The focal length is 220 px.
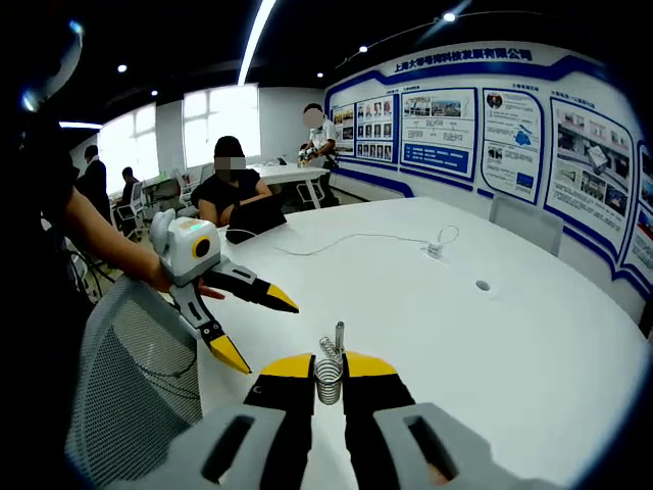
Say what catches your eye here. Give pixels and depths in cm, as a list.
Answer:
- pin [339,334]: 27.7 cm
- spring [327,383]: 10.0 cm

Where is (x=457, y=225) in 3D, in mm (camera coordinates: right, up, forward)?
(525, 114, 772)

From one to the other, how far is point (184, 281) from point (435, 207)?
1.077 m

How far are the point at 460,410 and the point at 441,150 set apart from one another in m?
2.584

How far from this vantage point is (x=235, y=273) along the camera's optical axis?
0.854 feet

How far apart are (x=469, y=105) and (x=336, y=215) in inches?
81.85

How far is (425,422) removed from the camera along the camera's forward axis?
0.044 m

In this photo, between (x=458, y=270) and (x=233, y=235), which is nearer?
(x=458, y=270)

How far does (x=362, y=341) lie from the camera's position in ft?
1.031

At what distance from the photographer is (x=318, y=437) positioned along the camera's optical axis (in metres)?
0.179

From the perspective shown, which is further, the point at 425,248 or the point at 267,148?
the point at 267,148

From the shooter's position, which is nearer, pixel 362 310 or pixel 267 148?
pixel 362 310

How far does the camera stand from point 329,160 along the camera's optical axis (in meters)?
2.518

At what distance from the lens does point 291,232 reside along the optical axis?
2.286 feet

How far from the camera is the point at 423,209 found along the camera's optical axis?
933mm

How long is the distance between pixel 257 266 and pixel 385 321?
327 millimetres

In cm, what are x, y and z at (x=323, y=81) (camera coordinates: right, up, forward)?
(-14.4, 385.2, 370.1)

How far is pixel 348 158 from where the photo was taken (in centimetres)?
389.2
